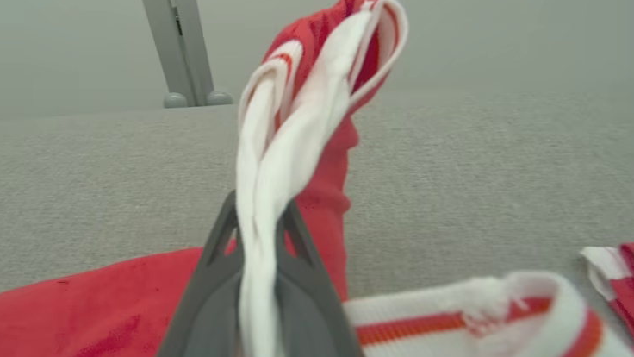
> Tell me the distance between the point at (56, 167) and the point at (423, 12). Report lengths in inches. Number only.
19.4
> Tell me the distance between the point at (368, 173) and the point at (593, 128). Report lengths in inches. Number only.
6.1
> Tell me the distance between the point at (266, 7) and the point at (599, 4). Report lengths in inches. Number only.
16.7
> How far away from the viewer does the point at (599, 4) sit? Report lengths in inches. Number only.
23.1
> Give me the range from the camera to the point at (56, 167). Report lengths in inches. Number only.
11.6
